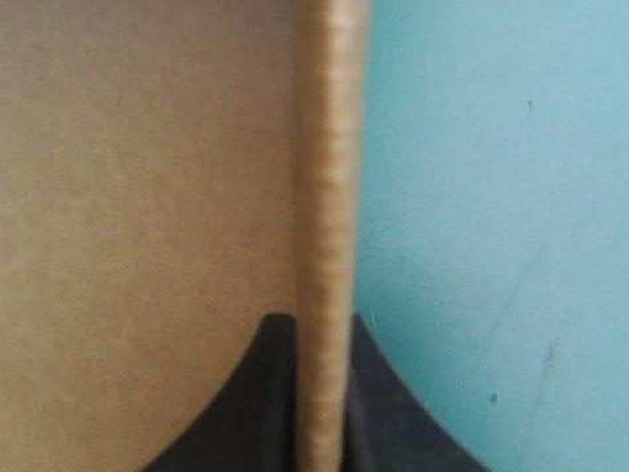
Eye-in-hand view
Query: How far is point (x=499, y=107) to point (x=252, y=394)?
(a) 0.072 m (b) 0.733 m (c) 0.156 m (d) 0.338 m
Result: (d)
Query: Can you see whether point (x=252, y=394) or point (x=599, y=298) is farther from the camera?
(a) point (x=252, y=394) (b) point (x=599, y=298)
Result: (b)
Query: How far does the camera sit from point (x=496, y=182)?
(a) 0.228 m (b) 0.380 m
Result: (b)
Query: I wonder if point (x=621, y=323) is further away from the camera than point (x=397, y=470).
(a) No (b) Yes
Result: (b)
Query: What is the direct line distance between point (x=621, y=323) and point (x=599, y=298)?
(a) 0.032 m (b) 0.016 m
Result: (b)
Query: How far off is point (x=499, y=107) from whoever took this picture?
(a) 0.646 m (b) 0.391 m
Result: (b)
